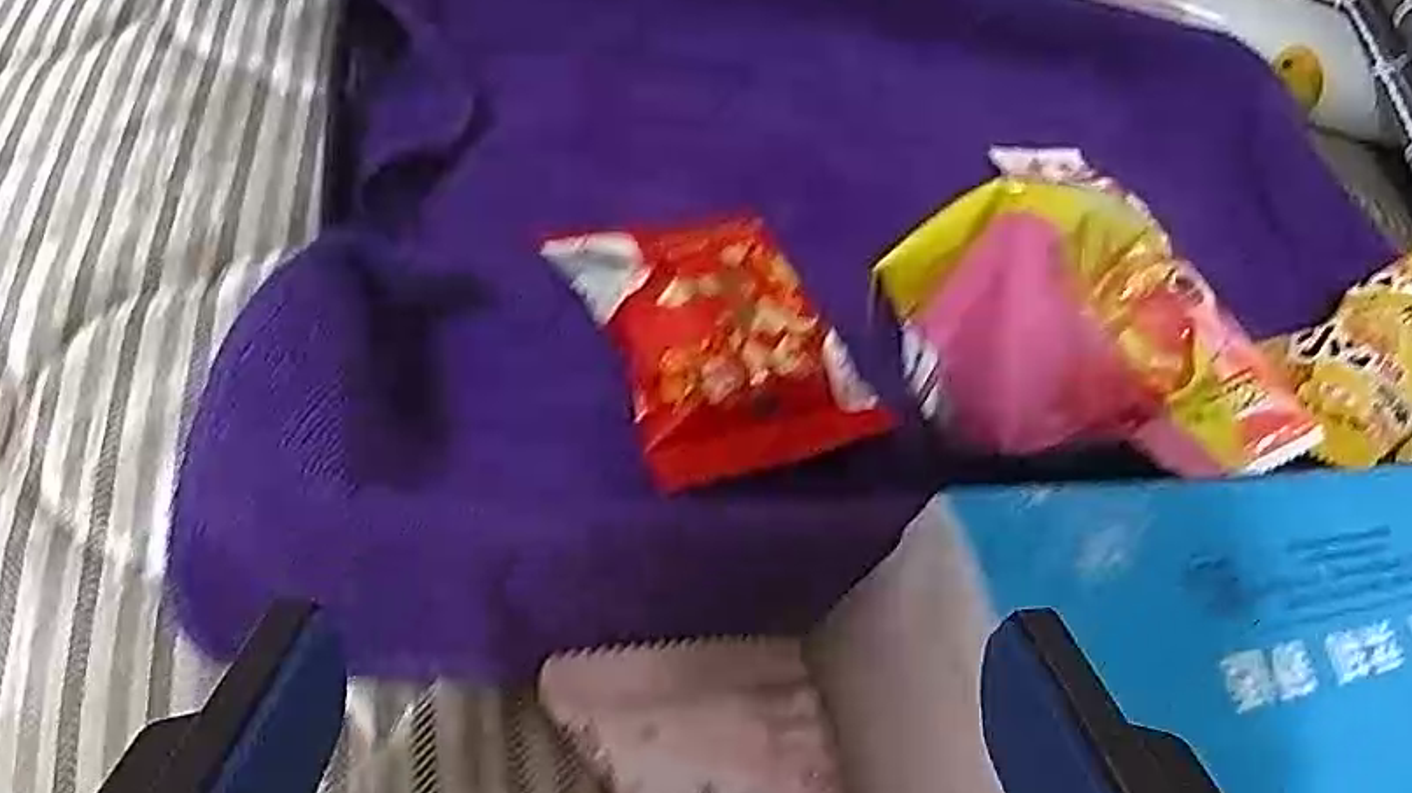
Camera-relative depth: does the purple towel at (750, 97) move closer or farther to get to the red packet at (733, 350)?
Options: farther | closer
Answer:
closer
Estimate the width of the red packet at (733, 350): is it below 100 mm?
Options: No | Yes
Answer:
Yes
Toward the purple towel at (750, 97) in the image: is the red packet at (733, 350) moved up or down?
Options: up | down
Answer:
up
Measured from the camera, is the pink-and-yellow packet at (1066, 324) closer or farther than the purple towel at (750, 97)?
Options: farther | closer
Answer:
closer
Along the horizontal axis of the image, is the red packet at (733, 350) left or right of the pink-and-yellow packet at (1066, 324)?
Options: right | left
Answer:
left
To end up at the pink-and-yellow packet at (1066, 324), should the purple towel at (750, 97) be nudged left or right?
Options: left | right
Answer:
right
Regarding the picture, is the purple towel at (750, 97) down or up from the pink-and-yellow packet at (1066, 324)?
Options: up | down
Answer:
up
